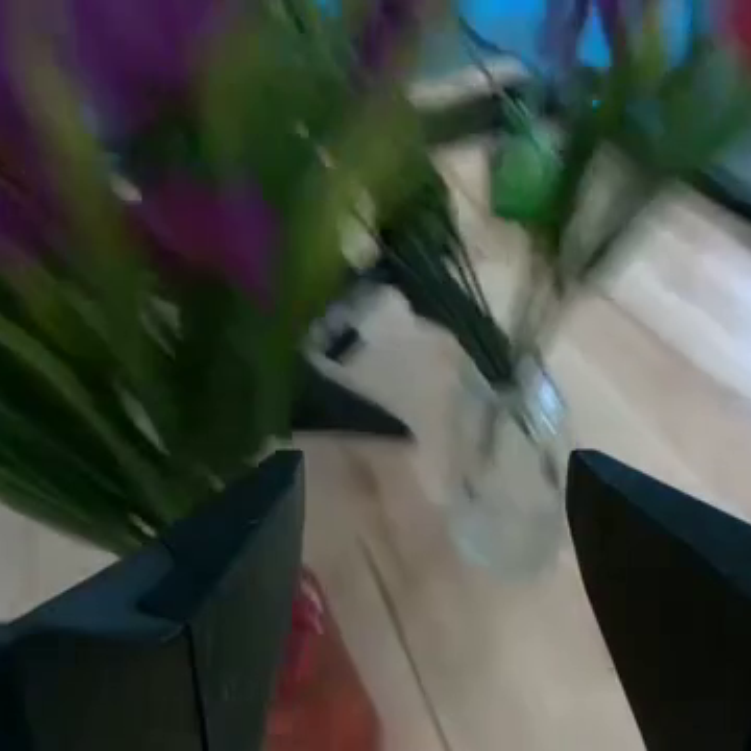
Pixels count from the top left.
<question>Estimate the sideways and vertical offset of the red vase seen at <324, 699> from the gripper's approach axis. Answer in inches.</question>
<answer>1.3 inches left; 5.5 inches down.</answer>
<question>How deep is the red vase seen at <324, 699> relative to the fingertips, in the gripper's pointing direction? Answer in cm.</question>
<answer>Roughly 9.0 centimetres.</answer>
